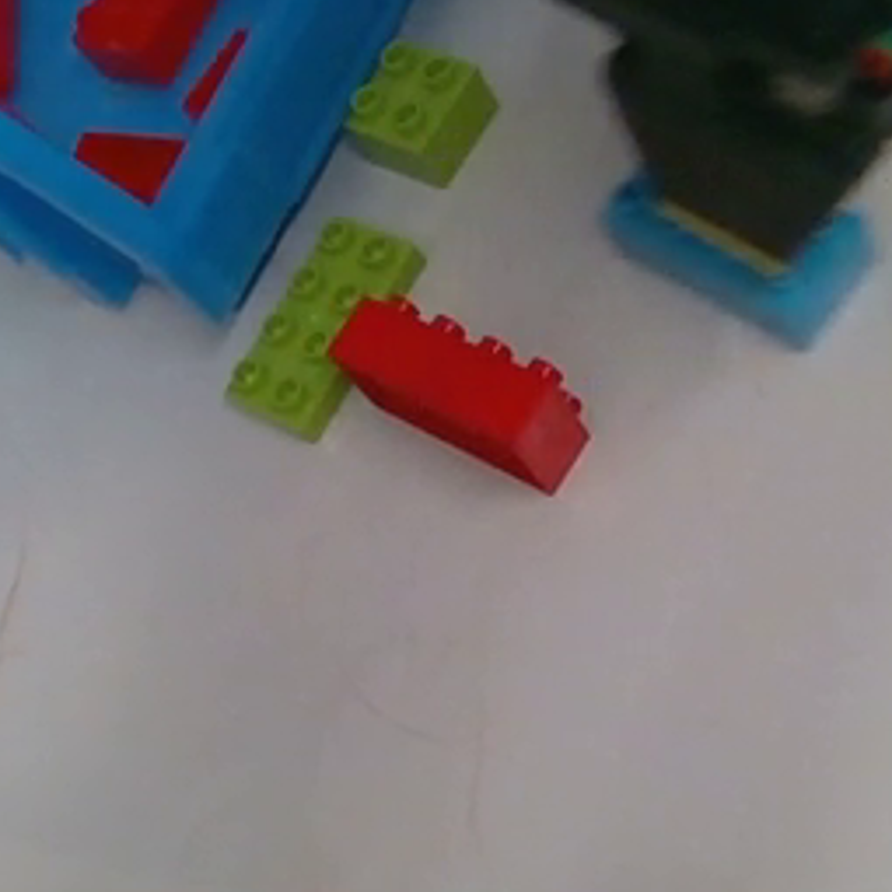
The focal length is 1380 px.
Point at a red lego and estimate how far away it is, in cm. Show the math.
Location: (452, 386)
Opposite edges: (345, 326), (583, 445)
Apparent span = sqrt((583 - 345)**2 + (445 - 326)**2) = 266 px
Real span ~ 6.9 cm
Distance = focal length * real span / apparent span = 1380 * 6.9 / 266 = 35.8 cm
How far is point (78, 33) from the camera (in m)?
0.455
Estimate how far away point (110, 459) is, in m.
0.414
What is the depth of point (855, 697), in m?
0.308
